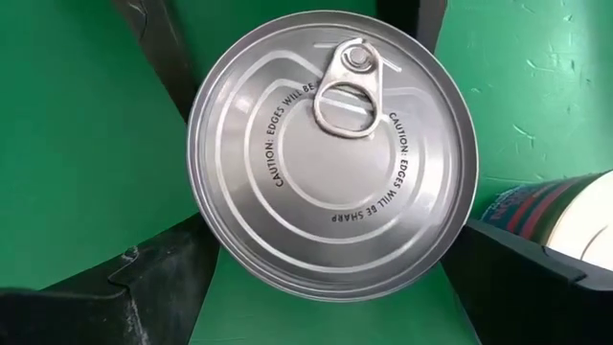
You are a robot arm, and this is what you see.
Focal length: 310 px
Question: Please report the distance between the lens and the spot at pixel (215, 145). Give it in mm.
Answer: 82 mm

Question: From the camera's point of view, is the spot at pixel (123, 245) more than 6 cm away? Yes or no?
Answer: yes

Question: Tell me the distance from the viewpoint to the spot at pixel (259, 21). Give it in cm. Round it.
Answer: 13 cm

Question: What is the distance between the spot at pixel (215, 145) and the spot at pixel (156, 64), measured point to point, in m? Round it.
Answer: 0.03 m

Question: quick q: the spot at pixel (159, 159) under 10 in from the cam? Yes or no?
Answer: yes

